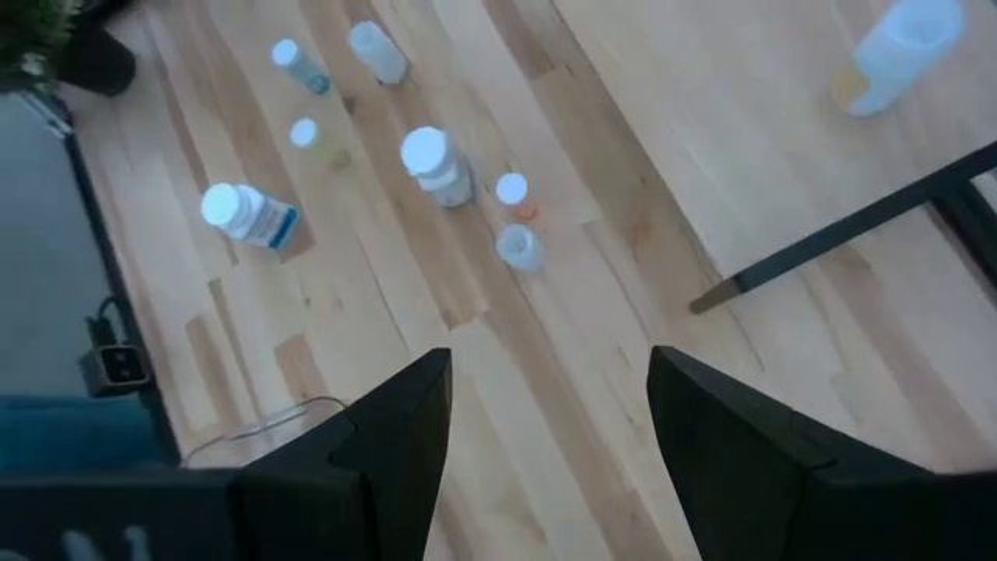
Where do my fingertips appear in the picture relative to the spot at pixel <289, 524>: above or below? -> above
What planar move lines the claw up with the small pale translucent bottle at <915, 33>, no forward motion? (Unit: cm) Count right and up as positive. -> [17.6, 8.2]
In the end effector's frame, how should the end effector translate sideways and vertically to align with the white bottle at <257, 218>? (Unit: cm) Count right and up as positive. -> [-24.1, -5.4]
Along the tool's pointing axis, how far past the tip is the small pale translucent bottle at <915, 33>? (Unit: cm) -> 15.8
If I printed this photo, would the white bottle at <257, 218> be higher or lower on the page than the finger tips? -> higher
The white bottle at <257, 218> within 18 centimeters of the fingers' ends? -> no
